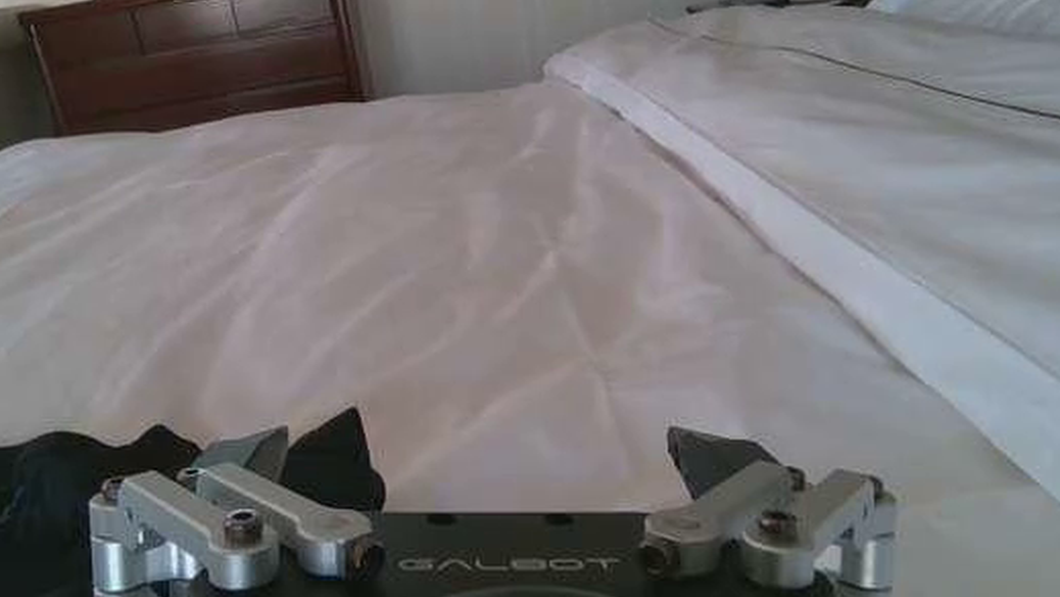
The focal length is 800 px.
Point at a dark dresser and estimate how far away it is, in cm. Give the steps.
Location: (172, 54)
Endpoints: (44, 73), (351, 26)
Size in pixels = sqrt((351 - 44)^2 + (73 - 26)^2) = 311 px
Real size ≈ 111.9 cm
Depth = focal length * real size / size in pixels = 800 * 111.9 / 311 = 287.8 cm
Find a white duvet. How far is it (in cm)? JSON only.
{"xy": [489, 272], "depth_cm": 60.4}
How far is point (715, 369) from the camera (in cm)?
43.0
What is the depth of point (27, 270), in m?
0.774
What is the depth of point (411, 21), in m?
3.285
